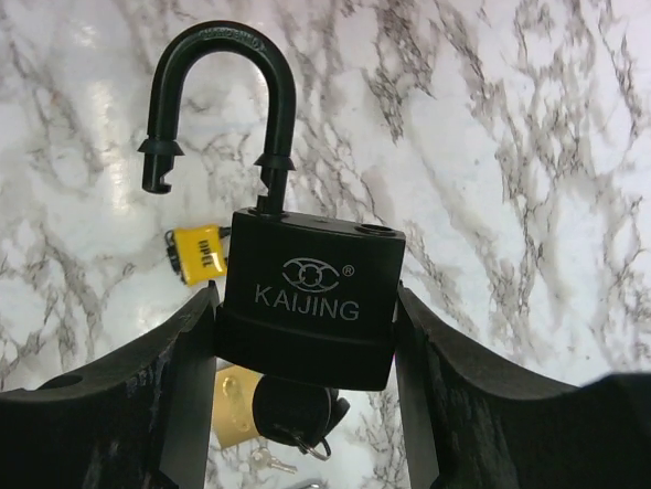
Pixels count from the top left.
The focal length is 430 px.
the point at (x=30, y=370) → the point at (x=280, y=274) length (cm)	34.9
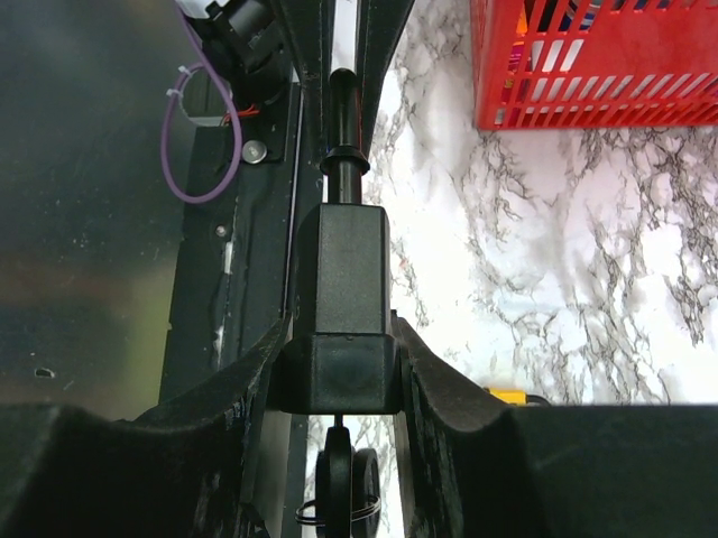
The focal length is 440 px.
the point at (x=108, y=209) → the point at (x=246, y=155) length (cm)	17.7
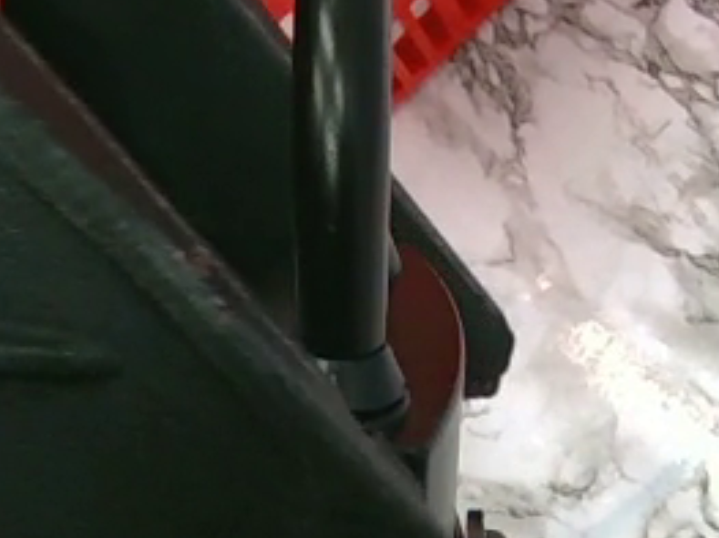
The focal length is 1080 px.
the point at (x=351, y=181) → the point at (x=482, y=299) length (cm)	6.8
